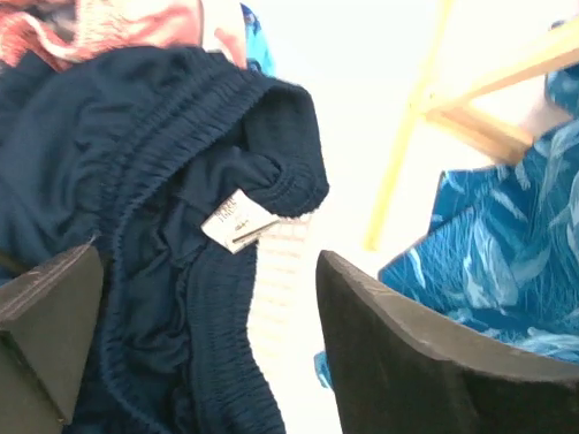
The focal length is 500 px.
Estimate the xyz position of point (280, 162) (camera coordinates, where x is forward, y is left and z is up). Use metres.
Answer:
(0.274, 0.006, 0.030)

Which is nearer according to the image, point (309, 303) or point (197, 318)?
point (197, 318)

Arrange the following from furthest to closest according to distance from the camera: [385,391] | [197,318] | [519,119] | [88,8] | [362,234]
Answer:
1. [519,119]
2. [362,234]
3. [197,318]
4. [88,8]
5. [385,391]

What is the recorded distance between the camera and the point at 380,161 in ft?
1.48

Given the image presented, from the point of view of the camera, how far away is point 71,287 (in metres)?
0.12

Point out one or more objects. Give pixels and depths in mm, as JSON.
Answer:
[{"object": "navy shorts", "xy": [164, 150], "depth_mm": 247}]

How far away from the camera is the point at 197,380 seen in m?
0.27

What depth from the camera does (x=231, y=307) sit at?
0.959ft

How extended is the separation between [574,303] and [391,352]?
0.36m

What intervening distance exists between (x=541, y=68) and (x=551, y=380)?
335mm

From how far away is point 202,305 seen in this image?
27.9 cm

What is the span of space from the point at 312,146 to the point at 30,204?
6.57 inches

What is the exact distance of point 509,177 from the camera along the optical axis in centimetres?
47.5

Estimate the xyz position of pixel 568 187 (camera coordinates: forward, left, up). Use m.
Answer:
(0.398, -0.204, 0.023)

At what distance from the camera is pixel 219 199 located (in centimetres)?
26.7

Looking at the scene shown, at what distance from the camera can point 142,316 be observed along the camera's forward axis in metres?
0.26

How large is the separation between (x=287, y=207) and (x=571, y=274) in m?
0.24

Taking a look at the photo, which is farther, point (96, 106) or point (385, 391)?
point (96, 106)
